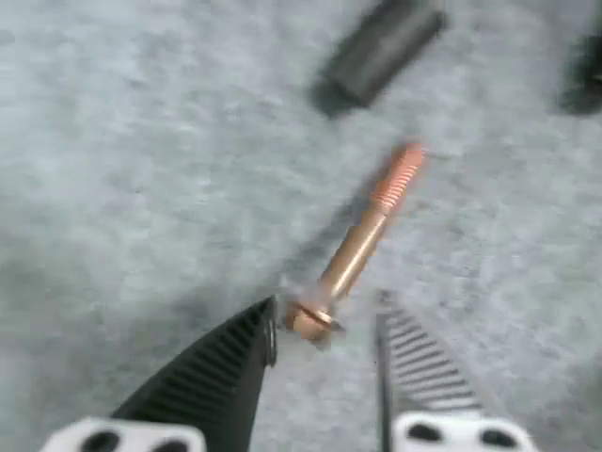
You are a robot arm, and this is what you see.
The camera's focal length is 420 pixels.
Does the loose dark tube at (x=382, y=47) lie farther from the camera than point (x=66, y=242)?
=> no
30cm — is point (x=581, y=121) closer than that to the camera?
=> yes
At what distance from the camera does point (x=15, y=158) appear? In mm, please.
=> Estimated at 151mm.
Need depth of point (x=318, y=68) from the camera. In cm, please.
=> Depth: 13.2cm.
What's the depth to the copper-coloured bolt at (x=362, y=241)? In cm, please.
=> The depth is 14.5cm.
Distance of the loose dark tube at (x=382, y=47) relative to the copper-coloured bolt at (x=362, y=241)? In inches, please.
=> Approximately 2.4in.
